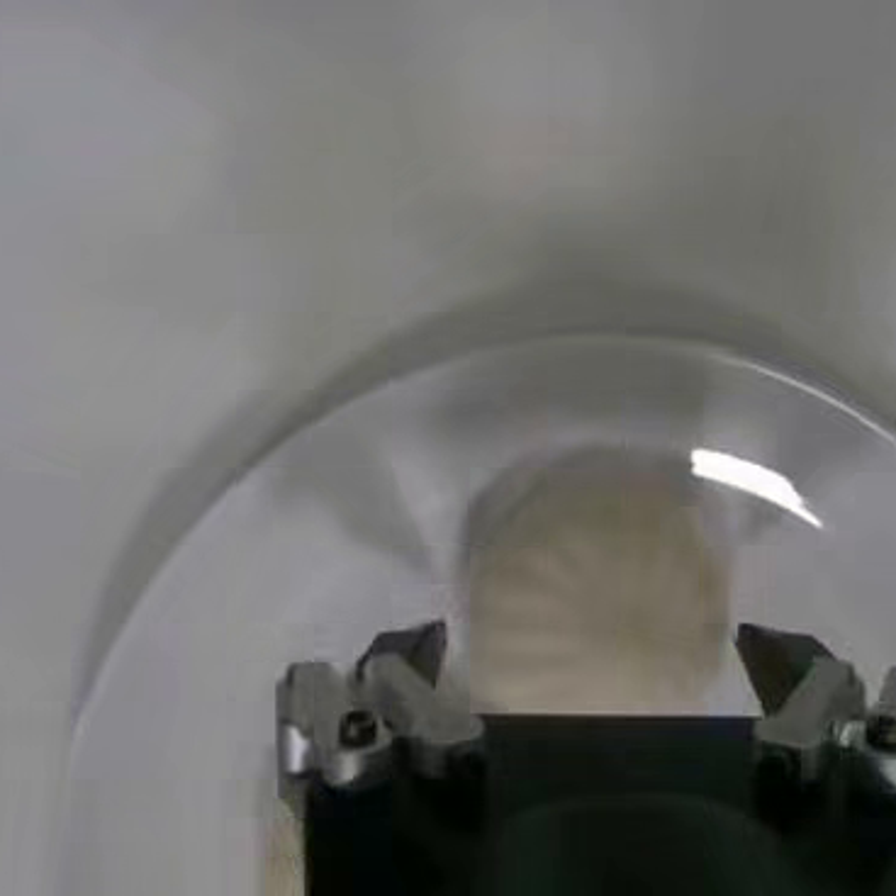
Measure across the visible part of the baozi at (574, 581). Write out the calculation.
Physical size ≈ 8.1 cm
Opposite edges: (466, 581), (726, 581)
Apparent size = 726 − 466 = 260 px
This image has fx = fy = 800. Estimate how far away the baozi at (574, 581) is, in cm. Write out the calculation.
Depth = focal length × physical size ÷ apparent size = 800 × 8.1 ÷ 260 = 24.9 cm
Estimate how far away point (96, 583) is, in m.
0.236
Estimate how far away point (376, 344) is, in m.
0.247
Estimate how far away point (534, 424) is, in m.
0.236
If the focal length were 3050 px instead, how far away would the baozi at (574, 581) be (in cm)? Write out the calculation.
Depth = focal length × physical size ÷ apparent size = 3050 × 8.1 ÷ 260 = 95.0 cm
